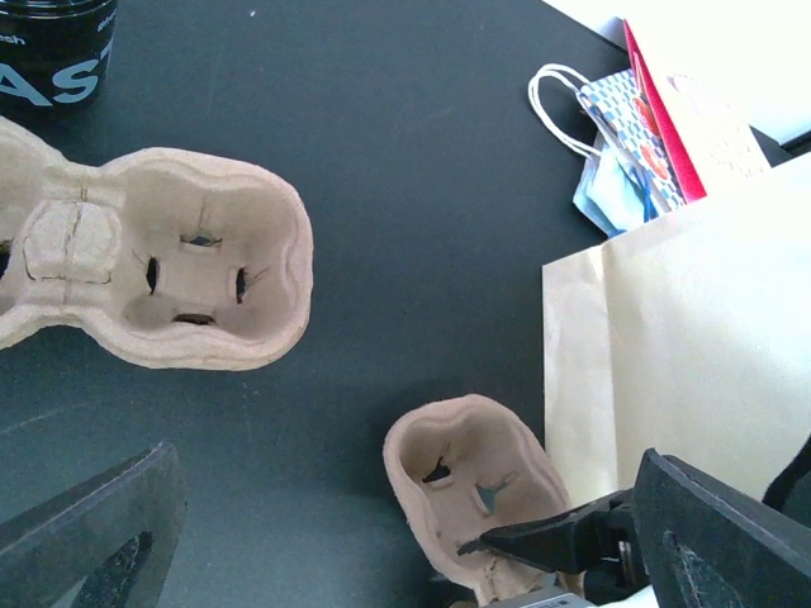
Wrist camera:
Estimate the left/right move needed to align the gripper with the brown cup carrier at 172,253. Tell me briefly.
About 5.1 inches to the left.
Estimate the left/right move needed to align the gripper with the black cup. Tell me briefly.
About 6.1 inches to the left.
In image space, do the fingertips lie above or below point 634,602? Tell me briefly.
The fingertips appear above point 634,602 in the photo.
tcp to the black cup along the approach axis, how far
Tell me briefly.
Still 6.6 inches.
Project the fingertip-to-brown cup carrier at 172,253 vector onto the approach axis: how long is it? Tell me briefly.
7.1 inches in the pointing direction.
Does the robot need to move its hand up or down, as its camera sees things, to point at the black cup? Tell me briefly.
Shift up.
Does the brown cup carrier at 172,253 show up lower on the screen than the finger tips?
No.
